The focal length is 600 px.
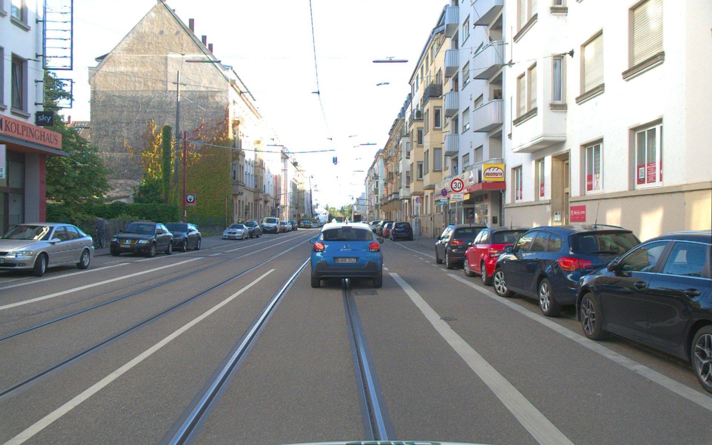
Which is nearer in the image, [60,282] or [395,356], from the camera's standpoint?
[395,356]

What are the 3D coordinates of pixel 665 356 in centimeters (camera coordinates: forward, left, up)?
(723, -367, -158)

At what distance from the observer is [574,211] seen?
20150mm

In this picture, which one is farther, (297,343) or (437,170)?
(437,170)

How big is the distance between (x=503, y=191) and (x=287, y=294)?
18364mm

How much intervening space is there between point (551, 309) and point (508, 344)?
9.40 feet

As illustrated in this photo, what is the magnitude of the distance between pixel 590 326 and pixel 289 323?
14.3 feet

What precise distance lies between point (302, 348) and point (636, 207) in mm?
11871

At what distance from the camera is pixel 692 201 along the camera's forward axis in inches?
522

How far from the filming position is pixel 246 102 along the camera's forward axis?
73430 mm

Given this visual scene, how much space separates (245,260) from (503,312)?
14580 millimetres

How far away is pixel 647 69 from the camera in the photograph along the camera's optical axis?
1527 cm

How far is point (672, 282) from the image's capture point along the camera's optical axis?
6.40 m

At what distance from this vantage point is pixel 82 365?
6.38 m

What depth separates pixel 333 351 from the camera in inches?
283

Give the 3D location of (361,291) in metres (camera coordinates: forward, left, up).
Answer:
(13.34, 0.02, -1.54)

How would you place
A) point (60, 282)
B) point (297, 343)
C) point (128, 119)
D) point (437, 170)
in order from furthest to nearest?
point (128, 119) → point (437, 170) → point (60, 282) → point (297, 343)

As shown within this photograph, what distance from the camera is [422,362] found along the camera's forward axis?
6644mm

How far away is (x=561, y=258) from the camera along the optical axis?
32.6 feet

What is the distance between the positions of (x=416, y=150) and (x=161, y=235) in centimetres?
3523

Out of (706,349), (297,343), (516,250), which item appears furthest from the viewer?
(516,250)

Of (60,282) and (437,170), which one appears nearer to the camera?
(60,282)

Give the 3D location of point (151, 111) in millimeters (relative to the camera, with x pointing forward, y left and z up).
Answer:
(64023, 22523, 10986)
